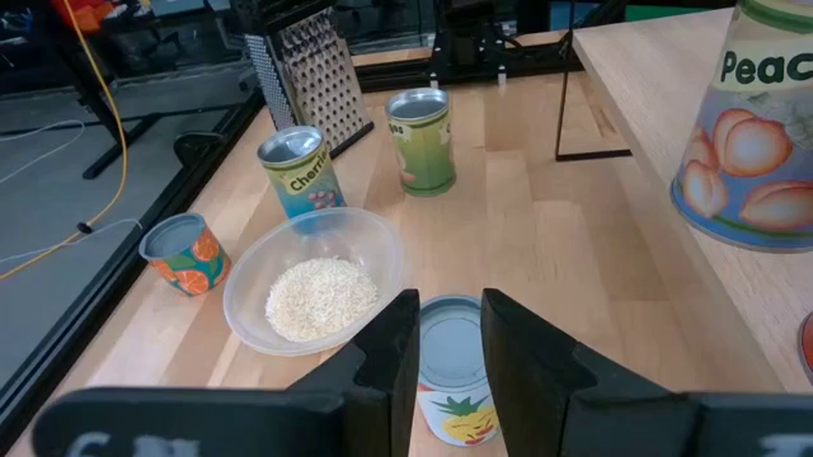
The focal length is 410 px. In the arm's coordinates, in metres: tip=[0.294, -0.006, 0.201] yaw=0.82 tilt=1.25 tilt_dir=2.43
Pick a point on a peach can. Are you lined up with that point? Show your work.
Peach can: pixel (750, 127)
Where the gripper would land if lowered vertically: below the picture
Offset right in the picture ≈ 0.120 m
Offset up in the picture ≈ 0.071 m
Picture right, in the arm's axes = (cos(yaw), sin(yaw)) = (cos(0.82), sin(0.82)) = (0.682, 0.731)
Picture up, in the arm's axes = (-sin(yaw), cos(yaw)) = (-0.731, 0.682)
Move = offset right × picture right + offset up × picture up = 0.120 × (0.682, 0.731) + 0.071 × (-0.731, 0.682) = (0.030, 0.136) m
New position = tip + move = (0.294, -0.006) + (0.030, 0.136) = (0.324, 0.130) m
Length of the move = √(0.030² + 0.136²) = 0.139 m
Lined up (within 0.02 m)? 0.139 ≥ 0.02, so no
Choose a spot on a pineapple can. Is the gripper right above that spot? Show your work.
Pineapple can: pixel (451, 381)
Where the gripper would land if lowered vertically: below the picture
Offset right in the picture ≈ -0.004 m
Offset up in the picture ≈ 0.052 m
Picture right, in the arm's axes = (cos(yaw), sin(yaw)) = (cos(0.82), sin(0.82)) = (0.682, 0.731)
Picture up, in the arm's axes = (-sin(yaw), cos(yaw)) = (-0.731, 0.682)
Move = offset right × picture right + offset up × picture up = -0.004 × (0.682, 0.731) + 0.052 × (-0.731, 0.682) = (-0.041, 0.033) m
New position = tip + move = (0.294, -0.006) + (-0.041, 0.033) = (0.253, 0.027) m
Length of the move = √((-0.041)² + 0.033²) = 0.053 m
Lined up (within 0.02 m)? 0.053 ≥ 0.02, so no
